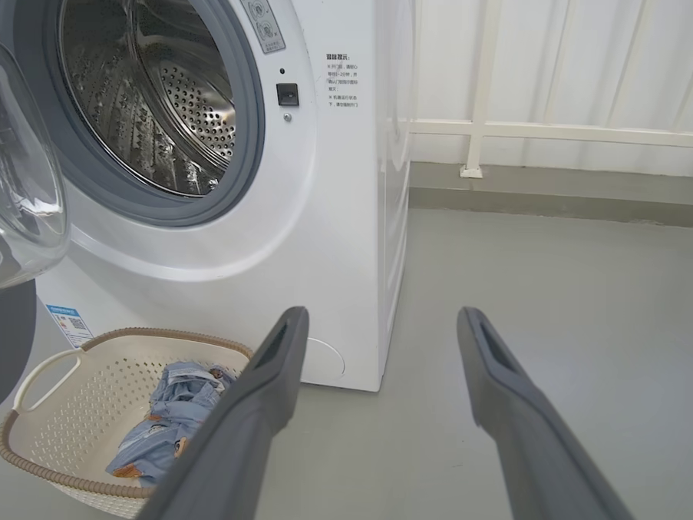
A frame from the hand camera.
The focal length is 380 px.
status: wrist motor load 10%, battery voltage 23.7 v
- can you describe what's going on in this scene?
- a white front-loading washing machine stands with its round door open on a plain grey floor. a cream basket with some blue fabric in it sits in front of the machine, and there's a white railing along the back. two grey gripper fingers reach in from the bottom of the view.
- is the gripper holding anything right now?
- no, its fingers are open with nothing between them.
- Relative to the camera, is the point at (506, 145) farther off than the point at (25, 502)?
- Yep.
- does the camera sit more than 0.36 meters from the point at (366, 473)
- Yep.
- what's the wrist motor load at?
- the wrist motor load is at 10%.
- Need the farther of the point at (559, 292) and the point at (37, 87) from the camera.
- The point at (559, 292).
- what is distance of the basket @ (55, 411) to the camera
- 0.500 meters.
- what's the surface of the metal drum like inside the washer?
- it's shiny metal dotted with lots of small holes.
